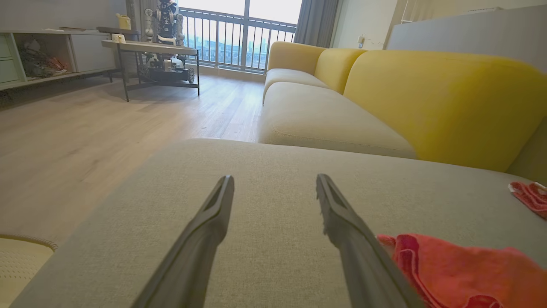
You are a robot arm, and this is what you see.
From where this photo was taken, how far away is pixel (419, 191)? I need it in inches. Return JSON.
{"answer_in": 15.0}
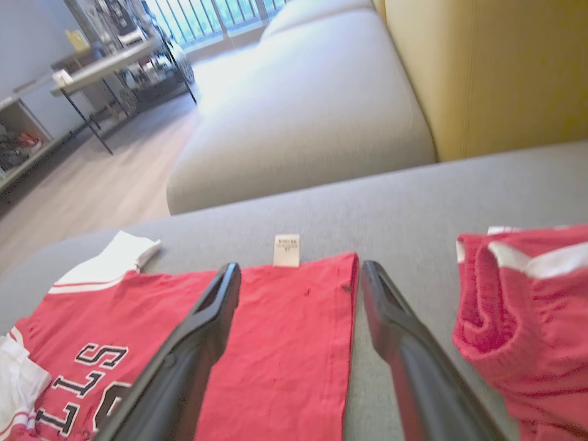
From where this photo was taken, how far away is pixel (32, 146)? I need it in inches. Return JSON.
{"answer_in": 86.1}
